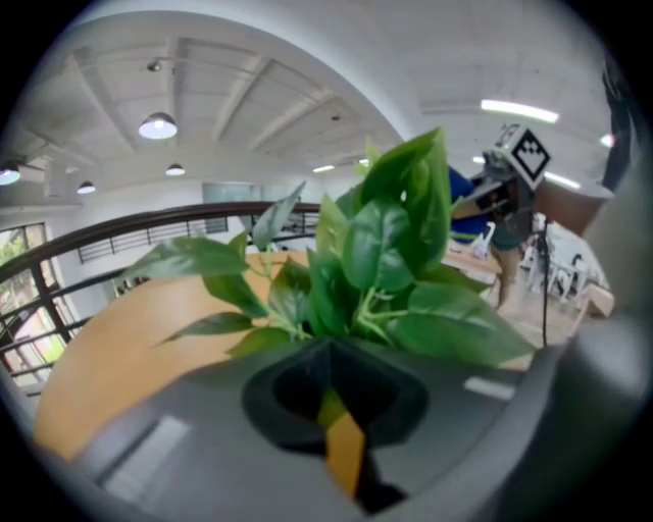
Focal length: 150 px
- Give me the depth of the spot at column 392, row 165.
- Roughly 82mm from the viewpoint.
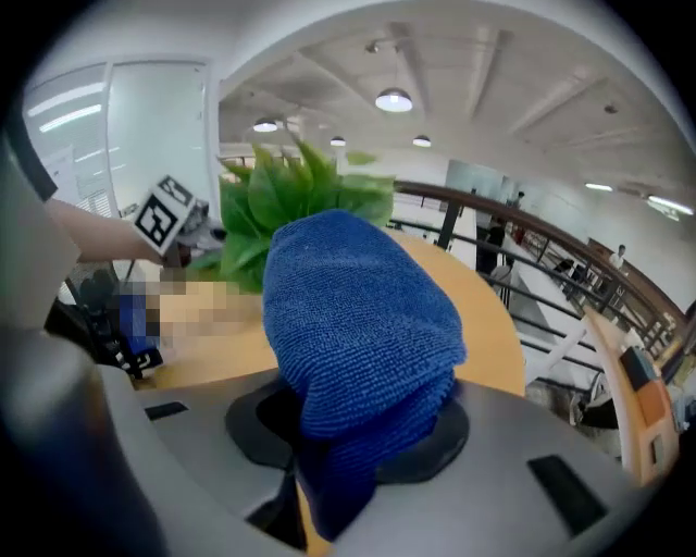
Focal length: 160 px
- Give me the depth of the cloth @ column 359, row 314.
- Roughly 75mm from the viewpoint.
